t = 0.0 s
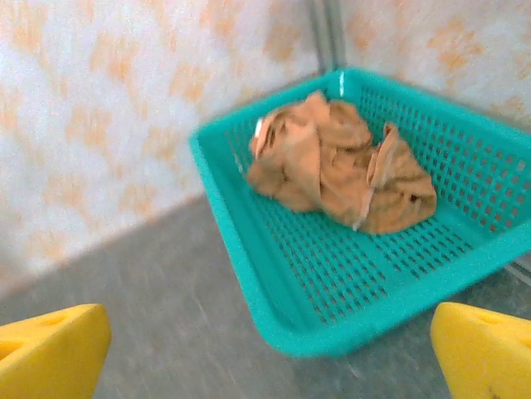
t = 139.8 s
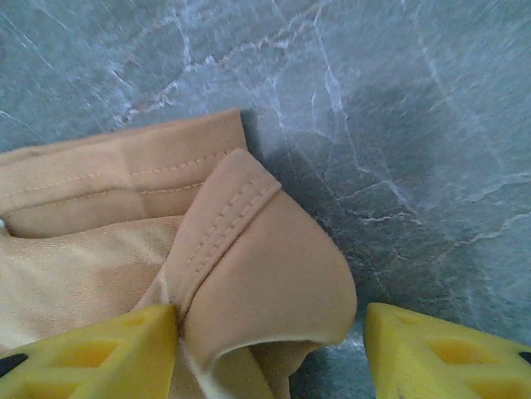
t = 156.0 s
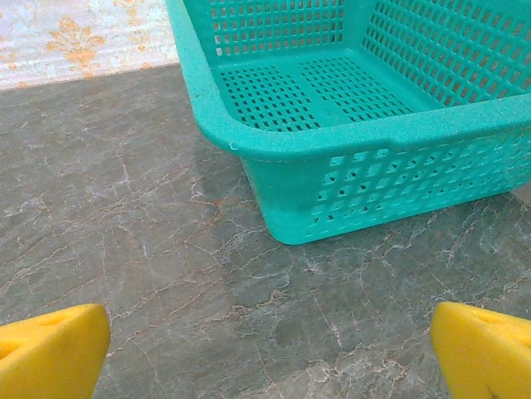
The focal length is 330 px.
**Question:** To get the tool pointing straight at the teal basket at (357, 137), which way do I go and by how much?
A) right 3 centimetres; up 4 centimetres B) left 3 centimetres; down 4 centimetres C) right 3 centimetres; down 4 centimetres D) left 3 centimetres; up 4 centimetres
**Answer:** A)

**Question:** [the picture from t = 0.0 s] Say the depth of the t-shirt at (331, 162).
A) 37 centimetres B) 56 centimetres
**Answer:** A)

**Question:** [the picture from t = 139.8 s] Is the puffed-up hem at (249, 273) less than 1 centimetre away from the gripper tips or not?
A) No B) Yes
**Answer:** A)

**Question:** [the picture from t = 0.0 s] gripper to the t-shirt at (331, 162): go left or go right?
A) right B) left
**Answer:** A)

